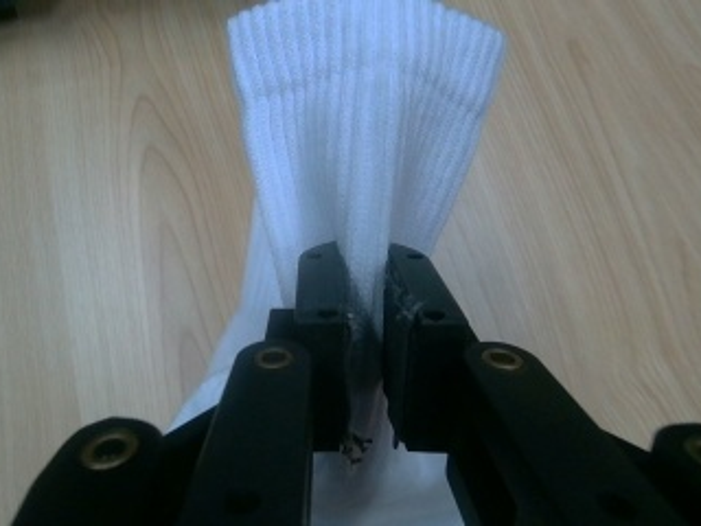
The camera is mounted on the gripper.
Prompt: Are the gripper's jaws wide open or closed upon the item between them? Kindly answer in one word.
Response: Closed

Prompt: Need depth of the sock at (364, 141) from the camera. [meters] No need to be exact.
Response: 0.10 metres

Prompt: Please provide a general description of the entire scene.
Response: A black two-fingered gripper with brass-coloured fittings at its joints is pinching a white ribbed sock. The sock is bunched between the fingertips, with its cuff fanned out beyond them. A light wood-grain surface lies beneath.

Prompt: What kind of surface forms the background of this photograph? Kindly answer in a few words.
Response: A light wood-grain surface

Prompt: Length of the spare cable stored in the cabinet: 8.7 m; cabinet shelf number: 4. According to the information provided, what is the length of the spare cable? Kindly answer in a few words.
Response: 8.7 m

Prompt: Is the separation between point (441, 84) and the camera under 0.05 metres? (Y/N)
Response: N

